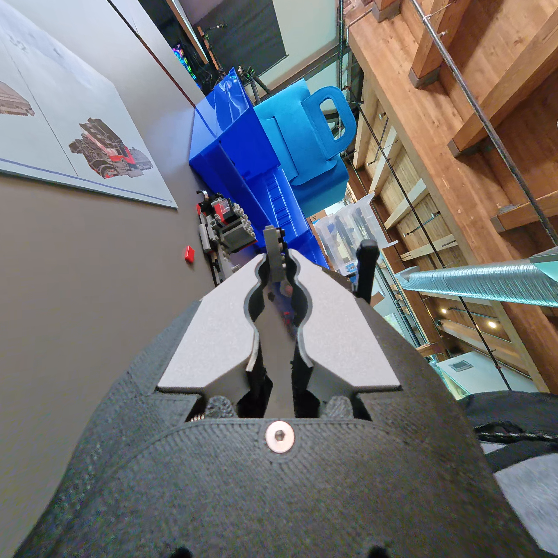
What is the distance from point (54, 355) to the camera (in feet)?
0.299

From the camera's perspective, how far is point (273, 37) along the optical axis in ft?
11.864

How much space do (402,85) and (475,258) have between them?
2807 mm

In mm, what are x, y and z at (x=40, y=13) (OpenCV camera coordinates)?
(-171, -190, 168)

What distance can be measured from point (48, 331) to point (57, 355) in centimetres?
1.0

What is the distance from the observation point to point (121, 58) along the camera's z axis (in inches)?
10.14

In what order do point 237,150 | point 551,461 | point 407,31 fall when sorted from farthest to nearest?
point 407,31 > point 237,150 > point 551,461

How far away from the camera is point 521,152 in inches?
107.11

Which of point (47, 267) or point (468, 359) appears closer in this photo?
point (47, 267)

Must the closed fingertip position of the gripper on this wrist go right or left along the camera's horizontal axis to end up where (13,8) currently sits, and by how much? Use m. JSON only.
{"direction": "left", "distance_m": 0.166}

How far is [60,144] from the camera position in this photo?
135 mm

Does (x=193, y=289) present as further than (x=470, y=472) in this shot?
Yes

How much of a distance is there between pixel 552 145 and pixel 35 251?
12.859 feet

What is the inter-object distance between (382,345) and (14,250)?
5.69 inches

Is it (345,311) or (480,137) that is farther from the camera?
(480,137)

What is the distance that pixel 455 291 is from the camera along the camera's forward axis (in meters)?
3.668

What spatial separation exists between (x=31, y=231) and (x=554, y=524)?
379mm

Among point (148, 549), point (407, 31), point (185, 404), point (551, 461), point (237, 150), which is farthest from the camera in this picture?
point (407, 31)

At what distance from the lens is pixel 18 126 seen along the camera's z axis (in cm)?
11.6

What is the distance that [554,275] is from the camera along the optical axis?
71.72 inches

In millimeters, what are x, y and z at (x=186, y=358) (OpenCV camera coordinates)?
(-28, 24, 72)

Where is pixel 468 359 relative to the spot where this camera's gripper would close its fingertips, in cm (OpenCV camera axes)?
(401.7, 172.7, 481.5)

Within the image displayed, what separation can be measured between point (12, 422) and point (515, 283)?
3345mm

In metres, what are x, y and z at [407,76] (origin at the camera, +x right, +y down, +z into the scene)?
(1.934, -3.055, 3.528)

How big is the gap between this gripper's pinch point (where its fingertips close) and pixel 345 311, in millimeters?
74

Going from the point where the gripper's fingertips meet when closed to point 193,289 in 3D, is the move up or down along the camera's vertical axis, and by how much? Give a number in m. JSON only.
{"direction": "down", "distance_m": 0.025}

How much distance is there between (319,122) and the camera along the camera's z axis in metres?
0.644
